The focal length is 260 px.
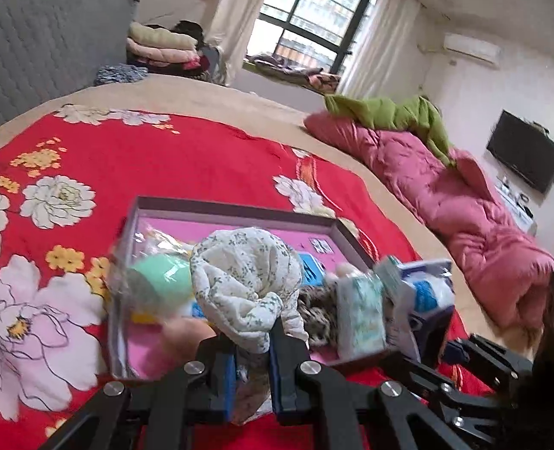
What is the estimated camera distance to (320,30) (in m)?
2.952

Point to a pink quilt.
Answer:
(449, 206)

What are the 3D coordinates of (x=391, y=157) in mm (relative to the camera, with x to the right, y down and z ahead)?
(456, -274, 958)

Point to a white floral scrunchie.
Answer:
[244, 288]

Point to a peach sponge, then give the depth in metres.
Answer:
(184, 333), 0.148 metres

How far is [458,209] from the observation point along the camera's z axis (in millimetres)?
717

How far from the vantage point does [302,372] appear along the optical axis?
0.073m

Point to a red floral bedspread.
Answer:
(43, 292)

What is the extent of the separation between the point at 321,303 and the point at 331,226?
199 millimetres

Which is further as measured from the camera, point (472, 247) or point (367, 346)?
point (472, 247)

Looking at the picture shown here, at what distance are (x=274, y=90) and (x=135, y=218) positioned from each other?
2.842 metres

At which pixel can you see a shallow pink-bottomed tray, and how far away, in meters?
[231, 208], 0.342 meters

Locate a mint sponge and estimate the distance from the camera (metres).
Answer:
(158, 283), 0.165 metres

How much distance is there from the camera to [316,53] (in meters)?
3.186

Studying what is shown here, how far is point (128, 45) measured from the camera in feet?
4.001

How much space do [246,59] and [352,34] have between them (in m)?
1.754

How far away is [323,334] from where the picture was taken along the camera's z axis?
0.218 m

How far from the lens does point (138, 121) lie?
0.505 m

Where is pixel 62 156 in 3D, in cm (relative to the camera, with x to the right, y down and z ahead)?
(-33.4, -11.9, 30.4)

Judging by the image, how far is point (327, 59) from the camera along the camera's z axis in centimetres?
324.8

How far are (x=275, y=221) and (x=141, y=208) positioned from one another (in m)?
0.183

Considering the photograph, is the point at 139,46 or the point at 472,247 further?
the point at 139,46

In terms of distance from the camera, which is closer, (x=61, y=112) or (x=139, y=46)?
(x=61, y=112)
